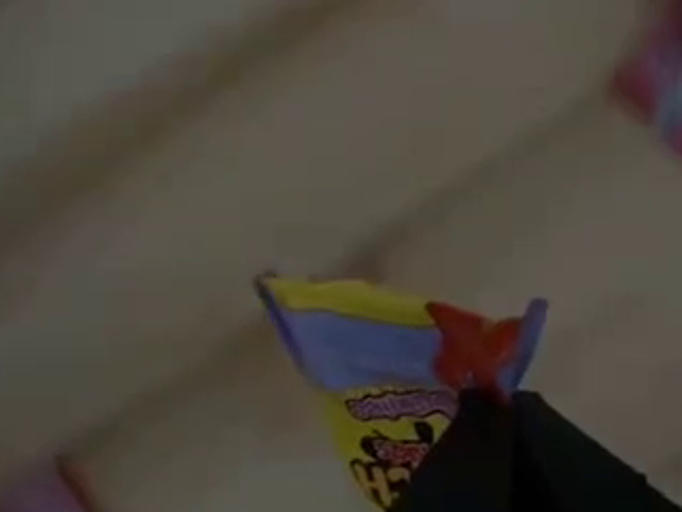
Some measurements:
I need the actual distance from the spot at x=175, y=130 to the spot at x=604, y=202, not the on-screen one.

15.3 cm

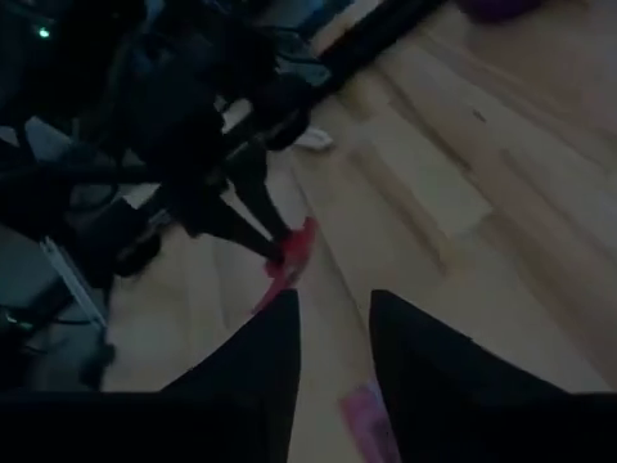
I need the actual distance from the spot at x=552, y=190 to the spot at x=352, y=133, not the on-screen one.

23.5 cm

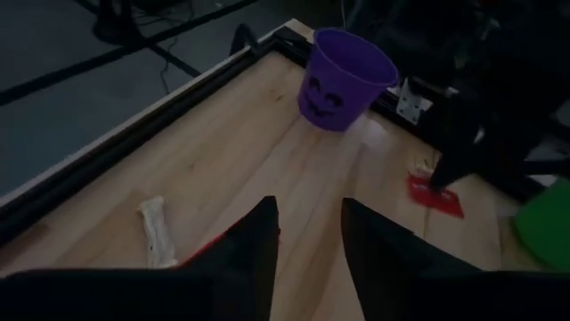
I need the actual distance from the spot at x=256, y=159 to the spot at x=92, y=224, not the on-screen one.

20.4 cm

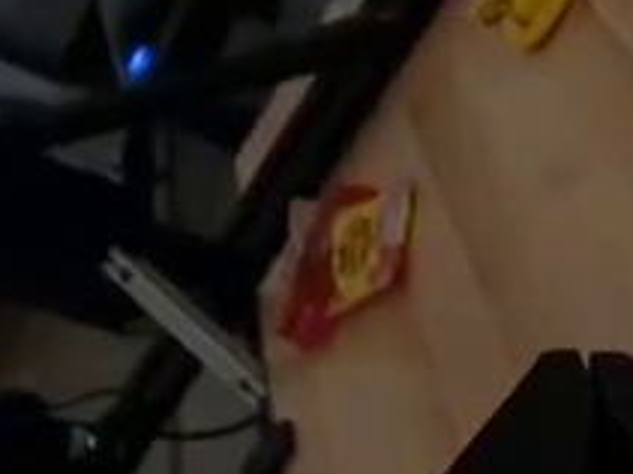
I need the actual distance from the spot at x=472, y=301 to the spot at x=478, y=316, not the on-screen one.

1.1 cm

